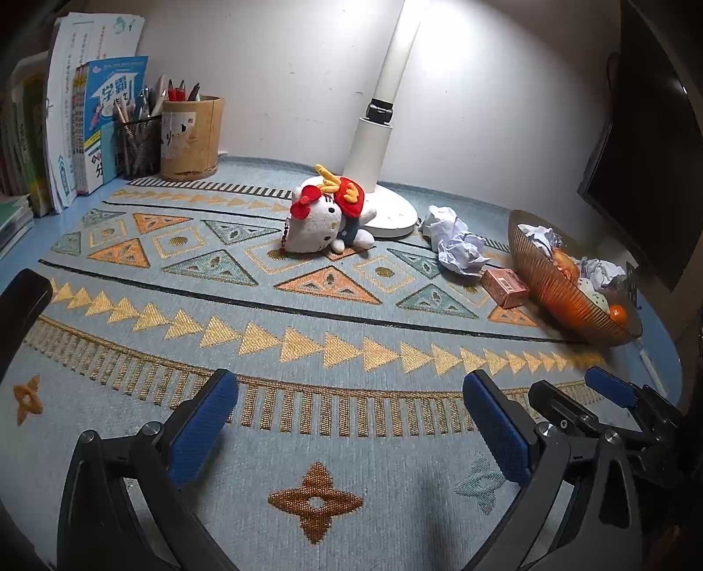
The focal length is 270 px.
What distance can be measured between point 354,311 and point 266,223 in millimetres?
143

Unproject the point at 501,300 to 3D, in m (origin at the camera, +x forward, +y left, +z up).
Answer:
(0.262, -0.168, -0.008)

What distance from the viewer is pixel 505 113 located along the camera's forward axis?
12.93 inches

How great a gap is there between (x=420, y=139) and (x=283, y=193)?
0.773ft

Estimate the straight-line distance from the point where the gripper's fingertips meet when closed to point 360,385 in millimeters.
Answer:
38

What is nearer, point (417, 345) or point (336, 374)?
point (336, 374)

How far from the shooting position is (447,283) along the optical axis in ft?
0.889

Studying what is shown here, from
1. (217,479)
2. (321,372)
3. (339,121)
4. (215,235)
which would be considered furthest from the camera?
(339,121)

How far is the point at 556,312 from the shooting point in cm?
23.8

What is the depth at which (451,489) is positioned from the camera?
0.381 feet

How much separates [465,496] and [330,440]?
0.089 meters

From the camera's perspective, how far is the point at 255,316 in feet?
0.587

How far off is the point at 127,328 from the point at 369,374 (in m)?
0.169

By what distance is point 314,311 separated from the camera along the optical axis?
0.196 metres

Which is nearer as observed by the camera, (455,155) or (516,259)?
(516,259)

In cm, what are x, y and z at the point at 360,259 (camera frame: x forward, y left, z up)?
(26.2, -1.2, 3.3)

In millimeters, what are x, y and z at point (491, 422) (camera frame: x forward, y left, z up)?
(81, -52, -47)

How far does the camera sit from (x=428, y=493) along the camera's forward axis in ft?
0.373

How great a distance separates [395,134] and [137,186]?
403 mm

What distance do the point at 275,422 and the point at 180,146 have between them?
1.181 ft

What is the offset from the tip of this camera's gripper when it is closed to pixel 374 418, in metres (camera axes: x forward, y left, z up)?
(0.014, -0.015, -0.038)

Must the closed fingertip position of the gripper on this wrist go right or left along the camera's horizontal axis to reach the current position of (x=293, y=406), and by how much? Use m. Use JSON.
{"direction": "left", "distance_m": 0.030}

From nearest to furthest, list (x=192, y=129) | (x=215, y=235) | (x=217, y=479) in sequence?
1. (x=217, y=479)
2. (x=215, y=235)
3. (x=192, y=129)

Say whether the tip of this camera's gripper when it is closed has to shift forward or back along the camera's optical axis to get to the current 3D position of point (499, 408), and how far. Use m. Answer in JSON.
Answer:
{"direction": "back", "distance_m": 0.053}

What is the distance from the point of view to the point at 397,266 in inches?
10.59

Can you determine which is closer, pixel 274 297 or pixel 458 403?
pixel 458 403

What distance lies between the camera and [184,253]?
0.680 ft
